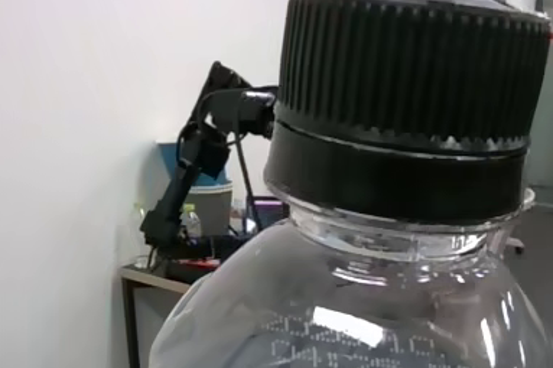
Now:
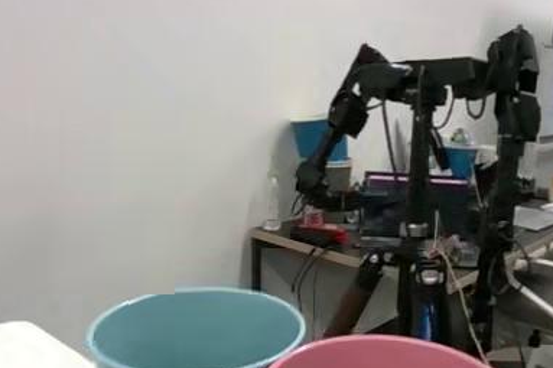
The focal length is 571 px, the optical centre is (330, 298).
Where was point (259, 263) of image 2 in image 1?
[132, 305]
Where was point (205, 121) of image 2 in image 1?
[49, 149]
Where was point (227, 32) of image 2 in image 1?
[68, 42]
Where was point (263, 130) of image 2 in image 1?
[124, 155]
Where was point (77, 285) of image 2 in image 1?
out of view
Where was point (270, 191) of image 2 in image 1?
[139, 223]
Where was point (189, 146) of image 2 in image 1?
[30, 179]
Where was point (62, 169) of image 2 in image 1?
out of view
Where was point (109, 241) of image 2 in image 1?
out of view
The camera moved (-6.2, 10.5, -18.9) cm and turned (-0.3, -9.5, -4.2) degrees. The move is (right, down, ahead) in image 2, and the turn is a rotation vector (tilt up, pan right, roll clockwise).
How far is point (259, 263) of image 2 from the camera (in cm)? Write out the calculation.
Same point in image 1: (132, 305)
Lens distortion: small
Corrected for the turn = (132, 305) rotated by (0.3, 9.5, 4.2) degrees = (233, 291)
Parallax in y = 291 - 263 = 28 px
Pixels from centre = 291 - 298 = -7 px
Depth = (focal length * move down - pixels from centre * move ahead) / parallax = (571 * 10.5 - (-7) * (-18.9)) / 28 = (5995.5 - 132.3) / 28 = 5863.2 / 28 = 209.4 cm
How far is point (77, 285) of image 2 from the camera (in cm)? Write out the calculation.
Same point in image 1: out of view, so can't triangulate
Estimated depth: about 155.8 cm
